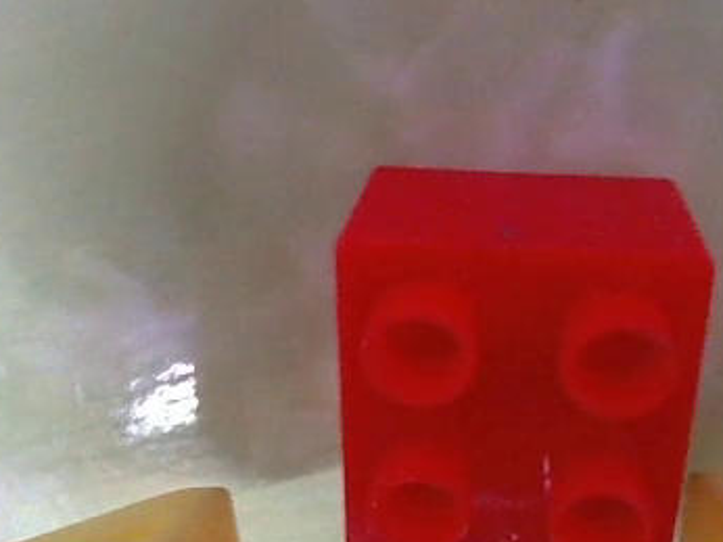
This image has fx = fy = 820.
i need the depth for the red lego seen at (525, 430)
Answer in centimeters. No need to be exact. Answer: The estimated depth of the red lego seen at (525, 430) from the camera is 7 centimeters.
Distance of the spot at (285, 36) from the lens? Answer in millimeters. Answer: The spot at (285, 36) is at a depth of 80 millimeters.
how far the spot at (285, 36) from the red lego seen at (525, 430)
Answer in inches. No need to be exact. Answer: Measured point to point, the spot at (285, 36) and the red lego seen at (525, 430) are 2 inches apart.
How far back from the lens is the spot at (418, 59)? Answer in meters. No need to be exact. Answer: Relative to the camera, the spot at (418, 59) sits at a depth of 0.08 meters.
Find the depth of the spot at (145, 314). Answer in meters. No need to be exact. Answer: Along the camera's viewing axis, the spot at (145, 314) is 0.10 meters out.
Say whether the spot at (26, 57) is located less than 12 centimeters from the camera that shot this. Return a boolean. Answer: true
